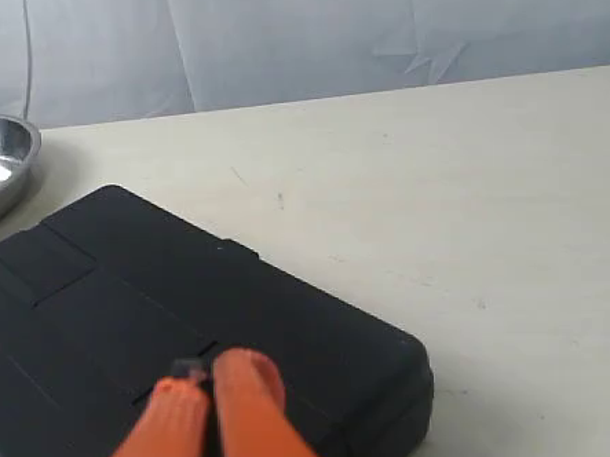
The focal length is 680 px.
[request] how much distance between gripper fingers and the shut case at x=121, y=296
I need it in mm. Leave out the unit.
[reply] 228
